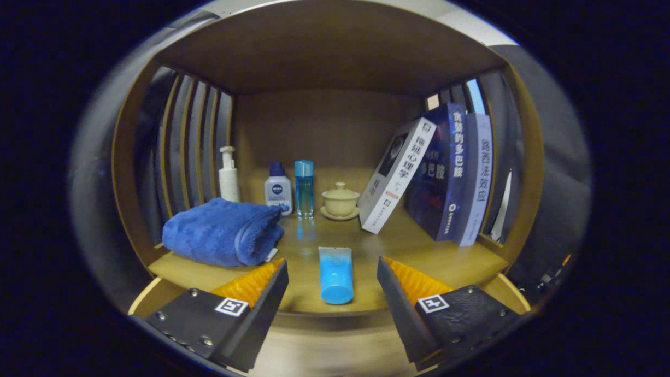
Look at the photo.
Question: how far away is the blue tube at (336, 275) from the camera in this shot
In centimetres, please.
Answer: 14.7cm.

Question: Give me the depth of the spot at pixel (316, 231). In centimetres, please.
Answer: 31.5cm.

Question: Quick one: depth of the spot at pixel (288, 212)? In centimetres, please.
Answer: 39.3cm.

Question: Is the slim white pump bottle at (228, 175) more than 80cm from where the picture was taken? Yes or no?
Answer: No.

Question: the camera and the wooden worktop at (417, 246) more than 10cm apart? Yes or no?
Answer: Yes.

